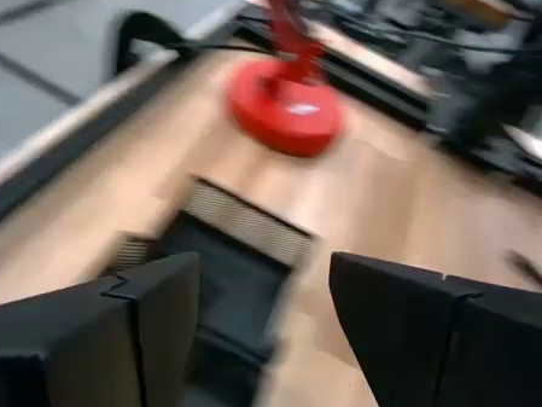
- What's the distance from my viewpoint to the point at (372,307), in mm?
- 92 mm.
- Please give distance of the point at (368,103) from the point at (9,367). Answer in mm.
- 569 mm.
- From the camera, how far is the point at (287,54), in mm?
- 406 mm.
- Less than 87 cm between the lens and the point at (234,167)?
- Yes.
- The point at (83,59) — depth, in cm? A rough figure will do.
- 180 cm.
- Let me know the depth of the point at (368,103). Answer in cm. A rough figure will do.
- 56 cm.
